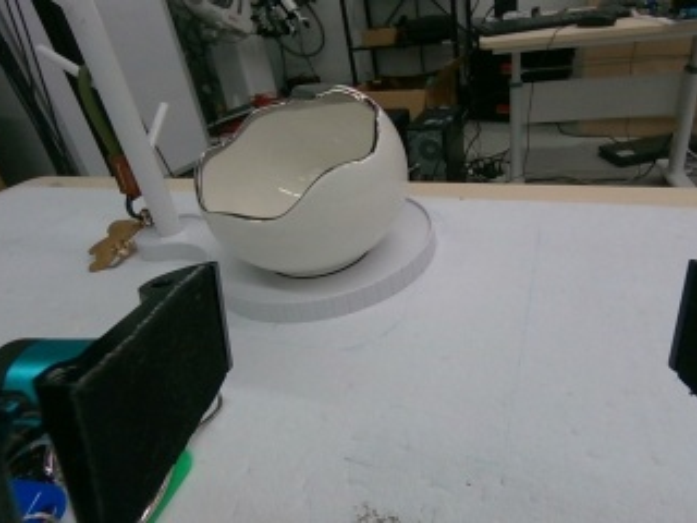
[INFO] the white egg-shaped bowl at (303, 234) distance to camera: 26 centimetres
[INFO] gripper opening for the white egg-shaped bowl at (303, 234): 12 centimetres
